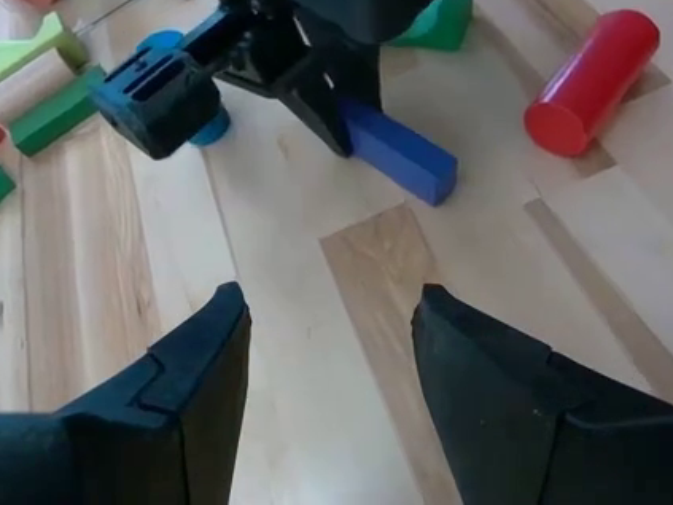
How much more must the gripper move forward for its fingers to be level with the red cylinder located at (568, 113)? Answer in cm.
11.7 cm
Give the two-axis move, ignoring depth, that centers the gripper on the red cylinder located at (568, 113). Answer in cm.
10.7 cm right; 2.6 cm up
